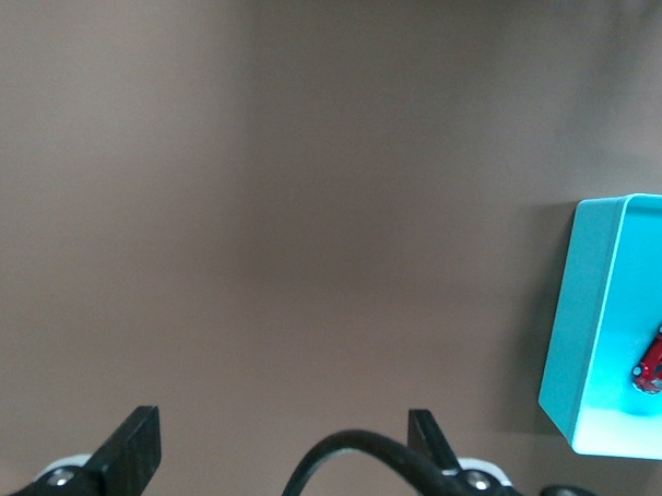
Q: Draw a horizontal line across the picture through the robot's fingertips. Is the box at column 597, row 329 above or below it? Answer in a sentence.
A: The box at column 597, row 329 appears above the robot's fingertips in the picture.
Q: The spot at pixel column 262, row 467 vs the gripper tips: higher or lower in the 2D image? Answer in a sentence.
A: In the 2D image, the spot at pixel column 262, row 467 appears lower than the gripper tips.
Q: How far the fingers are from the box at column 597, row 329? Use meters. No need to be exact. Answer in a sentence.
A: Measured from the fingertips, the box at column 597, row 329 is 0.42 meters away.
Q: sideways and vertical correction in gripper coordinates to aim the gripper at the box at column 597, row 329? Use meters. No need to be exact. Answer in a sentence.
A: To center the box at column 597, row 329 on the tool axis, the gripper moves 0.31 meters right and 0.04 meters down.
